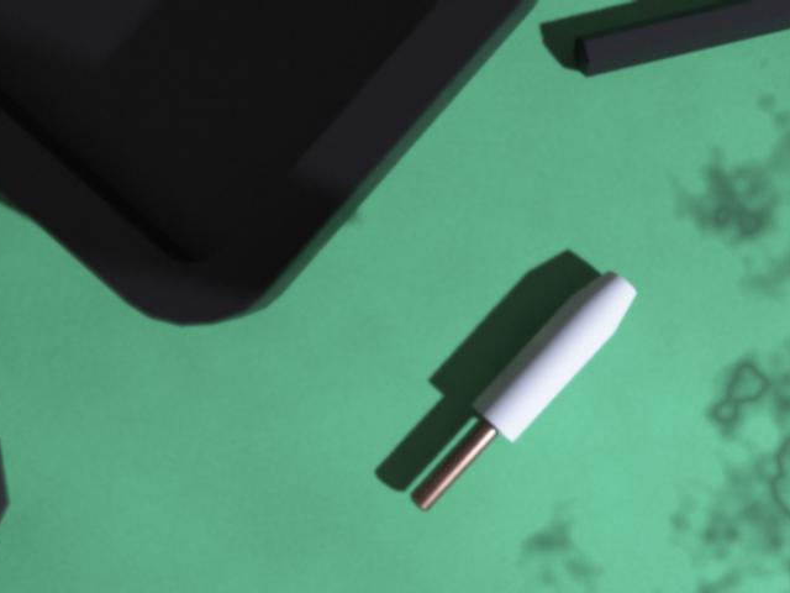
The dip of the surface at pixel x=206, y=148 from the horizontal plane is 0 deg.
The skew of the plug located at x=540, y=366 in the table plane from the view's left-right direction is 47 deg.
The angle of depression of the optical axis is 87 deg.
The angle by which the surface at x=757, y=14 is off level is 0 deg.
